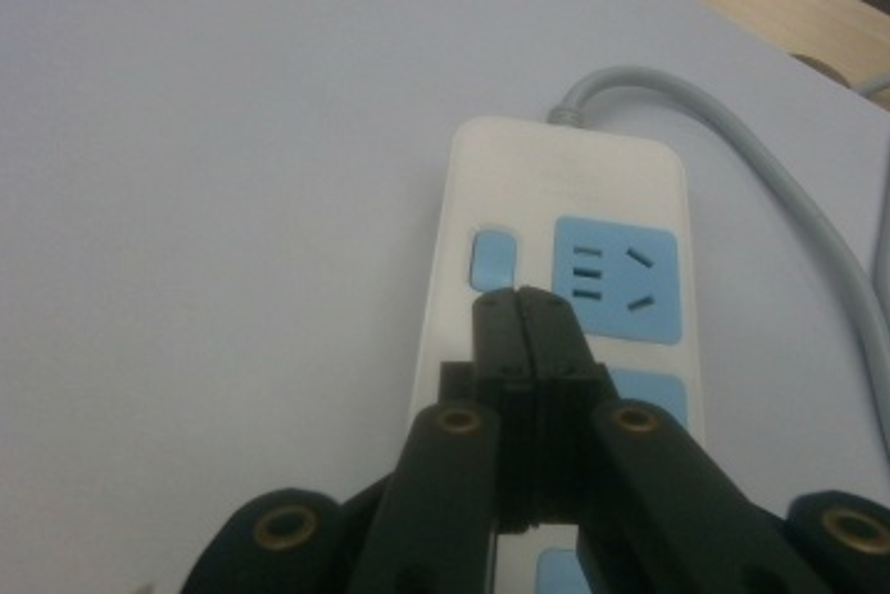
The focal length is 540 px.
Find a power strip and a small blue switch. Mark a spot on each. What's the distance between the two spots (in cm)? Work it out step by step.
Power strip: pixel (567, 204), depth ≈ 15.4 cm
Small blue switch: pixel (493, 266), depth ≈ 14.4 cm
Difference across the image ≈ 2.8 cm
Depth difference = 15.4 - 14.4 = 1.0 cm
Distance = sqrt(difference across the image^2 + depth difference^2) = sqrt(2.8^2 + 1.0^2) = 3.0 cm
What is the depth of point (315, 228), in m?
0.177
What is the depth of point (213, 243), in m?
0.172
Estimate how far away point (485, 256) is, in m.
0.145
